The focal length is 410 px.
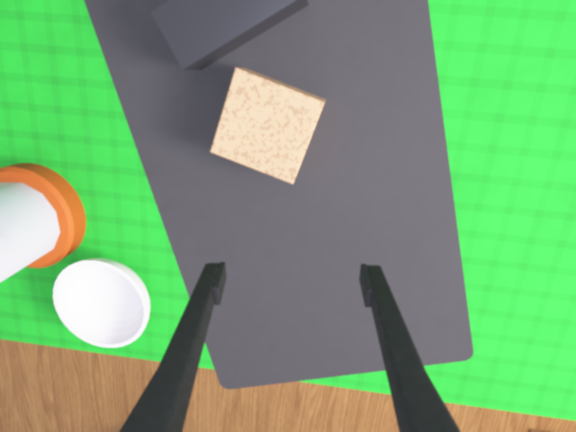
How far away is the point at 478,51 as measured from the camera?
28.1 centimetres

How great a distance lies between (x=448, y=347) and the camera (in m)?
0.358

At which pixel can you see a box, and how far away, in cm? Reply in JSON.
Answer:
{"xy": [266, 124], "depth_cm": 27.9}

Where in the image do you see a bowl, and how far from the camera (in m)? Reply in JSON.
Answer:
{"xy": [102, 301], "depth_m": 0.380}

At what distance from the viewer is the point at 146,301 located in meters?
0.345

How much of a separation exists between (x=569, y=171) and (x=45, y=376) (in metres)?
1.715

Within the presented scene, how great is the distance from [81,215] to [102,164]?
0.163ft

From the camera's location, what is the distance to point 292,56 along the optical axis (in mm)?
296

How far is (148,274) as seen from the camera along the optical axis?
36.9 centimetres

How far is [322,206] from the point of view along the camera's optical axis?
329 mm

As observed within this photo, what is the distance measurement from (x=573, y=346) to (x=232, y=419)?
133.2 cm

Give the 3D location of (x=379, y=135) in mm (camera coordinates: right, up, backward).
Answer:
(68, 60, -306)

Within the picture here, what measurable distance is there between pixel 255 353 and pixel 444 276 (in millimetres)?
183

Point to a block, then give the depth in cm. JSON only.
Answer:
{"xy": [217, 26], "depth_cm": 26.0}

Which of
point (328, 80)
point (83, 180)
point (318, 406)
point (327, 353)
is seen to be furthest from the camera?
point (318, 406)

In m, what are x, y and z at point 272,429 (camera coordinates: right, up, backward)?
(-0.055, -0.749, -1.441)

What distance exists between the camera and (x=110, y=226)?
0.358 metres

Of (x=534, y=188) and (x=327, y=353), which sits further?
(x=327, y=353)

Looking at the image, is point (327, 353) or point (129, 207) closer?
point (129, 207)

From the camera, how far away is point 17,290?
392mm
